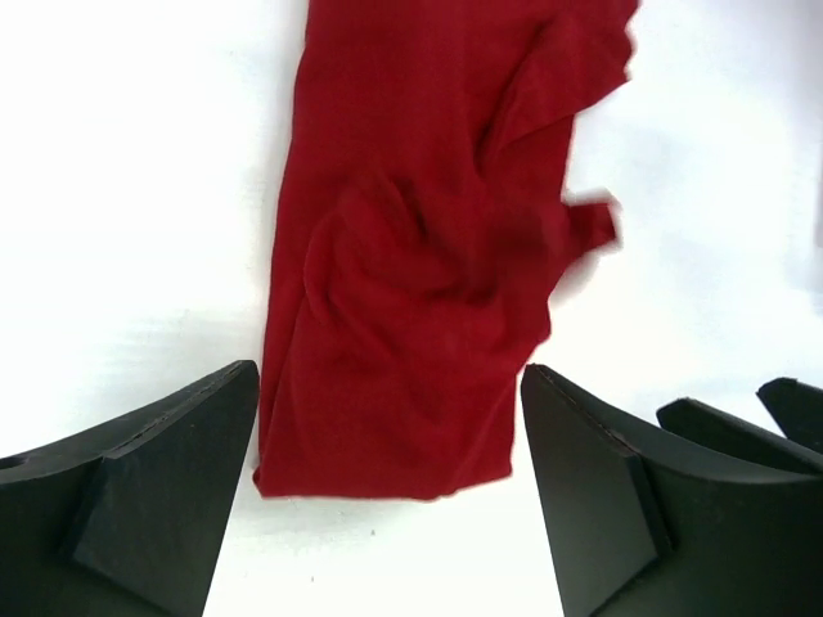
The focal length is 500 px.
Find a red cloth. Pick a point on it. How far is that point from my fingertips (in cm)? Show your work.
Where the fingertips would meet: at (387, 373), depth: about 14.9 cm
Red cloth: at (427, 241), depth: about 21.9 cm
Forward = object depth - fingertip depth = 21.9 - 14.9 = 7.0 cm
Right of the fingertips: about 1.5 cm
Down from the fingertips: about -5.0 cm
Distance = sqrt(forward^2 + right^2 + down^2) = sqrt(7.0^2 + 1.5^2 + (-5.0)^2) = 8.7 cm
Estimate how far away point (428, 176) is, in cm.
22.0
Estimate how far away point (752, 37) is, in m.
0.376
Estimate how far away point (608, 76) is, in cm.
28.9
